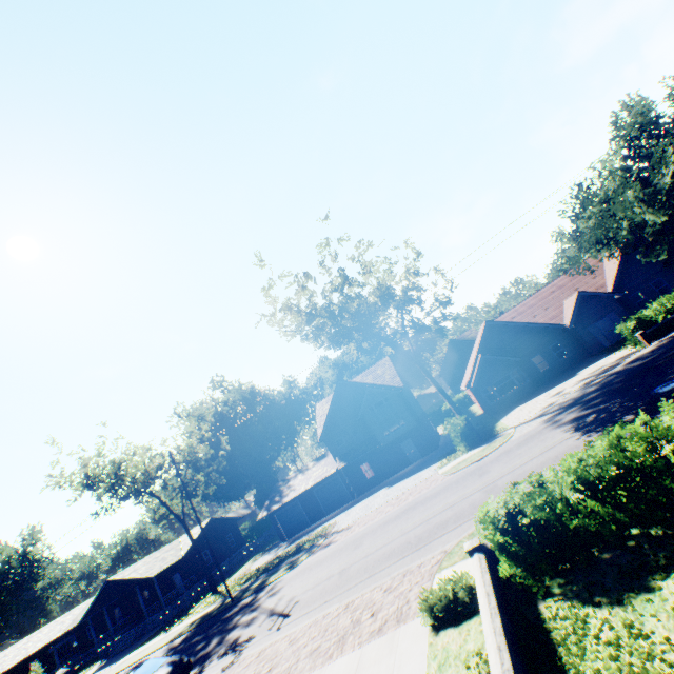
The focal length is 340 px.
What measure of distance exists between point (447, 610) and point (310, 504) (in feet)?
101

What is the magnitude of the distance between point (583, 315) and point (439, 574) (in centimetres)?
2924

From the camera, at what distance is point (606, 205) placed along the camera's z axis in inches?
1036

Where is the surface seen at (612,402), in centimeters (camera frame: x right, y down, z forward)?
(1292, 309, 1580)

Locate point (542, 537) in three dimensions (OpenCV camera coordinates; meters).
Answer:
(4.51, 4.39, 7.38)

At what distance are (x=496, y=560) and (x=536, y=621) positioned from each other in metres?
1.95

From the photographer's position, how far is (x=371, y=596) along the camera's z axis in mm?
11992

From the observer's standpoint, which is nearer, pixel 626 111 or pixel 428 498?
pixel 428 498

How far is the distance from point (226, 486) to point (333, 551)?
4345 centimetres

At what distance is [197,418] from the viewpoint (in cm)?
5962

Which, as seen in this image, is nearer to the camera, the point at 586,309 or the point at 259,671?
the point at 259,671

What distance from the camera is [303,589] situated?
1745 centimetres

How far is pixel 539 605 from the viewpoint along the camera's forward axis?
709 cm

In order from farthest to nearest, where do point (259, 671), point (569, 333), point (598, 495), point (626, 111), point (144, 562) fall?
1. point (144, 562)
2. point (569, 333)
3. point (626, 111)
4. point (259, 671)
5. point (598, 495)

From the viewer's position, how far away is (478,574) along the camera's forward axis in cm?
776

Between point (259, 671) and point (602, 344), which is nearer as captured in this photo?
point (259, 671)

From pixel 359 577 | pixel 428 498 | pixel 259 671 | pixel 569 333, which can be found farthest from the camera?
pixel 569 333

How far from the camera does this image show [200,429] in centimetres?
5844

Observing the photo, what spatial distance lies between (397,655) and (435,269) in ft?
90.1

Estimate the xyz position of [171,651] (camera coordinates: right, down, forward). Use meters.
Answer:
(-10.82, 20.51, 21.98)

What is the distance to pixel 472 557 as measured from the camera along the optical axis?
28.6ft

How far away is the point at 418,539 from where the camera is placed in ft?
47.1

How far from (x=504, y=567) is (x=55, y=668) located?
69597 millimetres
